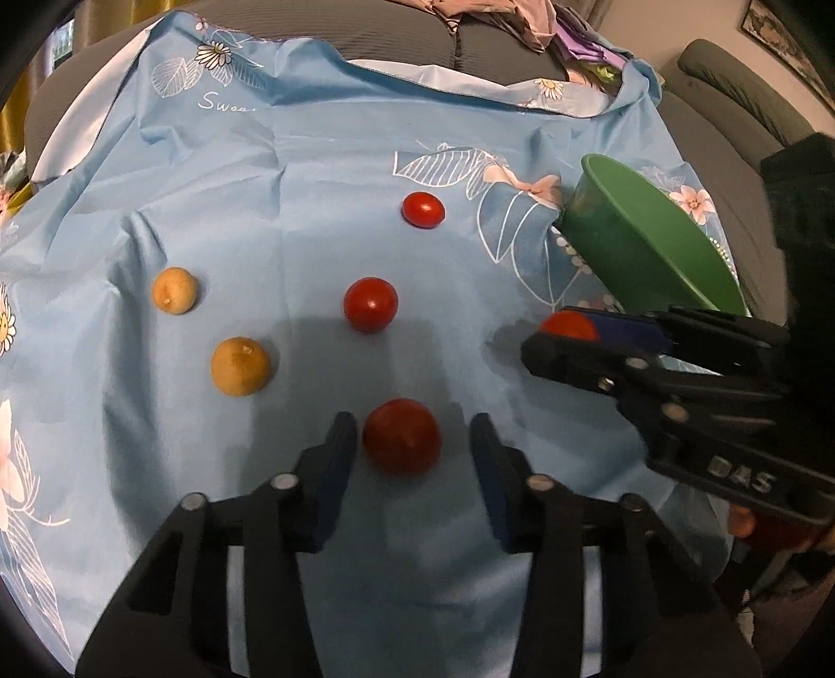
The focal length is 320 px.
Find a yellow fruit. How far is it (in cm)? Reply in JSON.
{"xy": [241, 370], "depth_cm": 11.6}
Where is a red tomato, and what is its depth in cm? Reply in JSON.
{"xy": [401, 434], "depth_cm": 11.5}
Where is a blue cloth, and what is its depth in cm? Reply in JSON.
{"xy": [262, 168], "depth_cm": 17.1}
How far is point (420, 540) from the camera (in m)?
0.113
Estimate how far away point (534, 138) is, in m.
0.367
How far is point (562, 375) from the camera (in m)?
0.110
